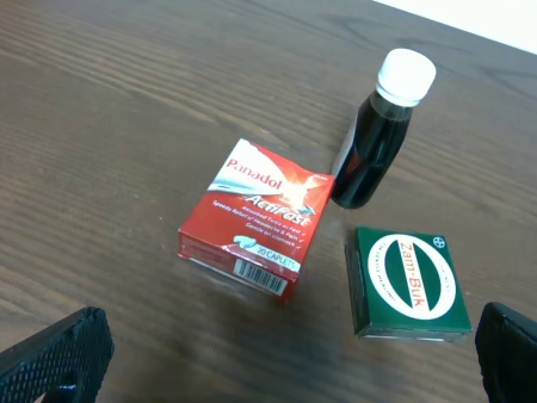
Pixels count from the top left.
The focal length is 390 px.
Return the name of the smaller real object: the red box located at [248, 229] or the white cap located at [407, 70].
white cap
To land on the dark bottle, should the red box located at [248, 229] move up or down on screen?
up
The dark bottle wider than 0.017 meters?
Yes.
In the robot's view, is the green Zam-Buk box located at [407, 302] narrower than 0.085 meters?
Yes.
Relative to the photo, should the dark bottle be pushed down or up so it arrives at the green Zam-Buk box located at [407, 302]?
down
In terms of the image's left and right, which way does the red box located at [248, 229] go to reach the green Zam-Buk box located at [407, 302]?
right
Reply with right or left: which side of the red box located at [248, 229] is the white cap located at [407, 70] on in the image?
right
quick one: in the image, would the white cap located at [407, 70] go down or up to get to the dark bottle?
down
